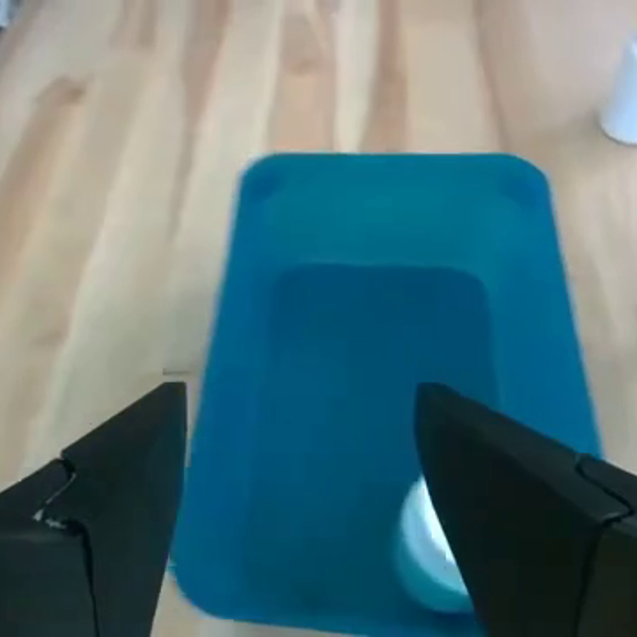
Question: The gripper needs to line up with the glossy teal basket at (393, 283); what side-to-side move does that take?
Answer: 2 in to the right

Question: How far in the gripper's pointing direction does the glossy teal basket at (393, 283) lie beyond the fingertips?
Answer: 7 in

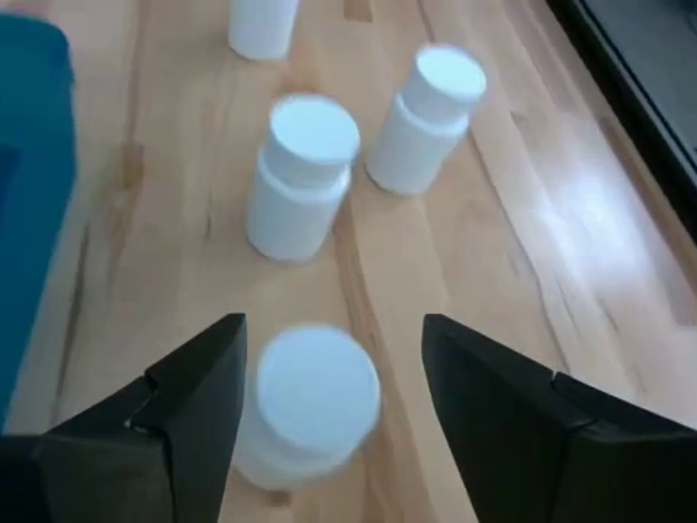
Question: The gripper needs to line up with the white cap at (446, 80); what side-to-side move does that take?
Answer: 2 in to the right

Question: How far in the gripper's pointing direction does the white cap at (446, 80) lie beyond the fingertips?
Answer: 5 in

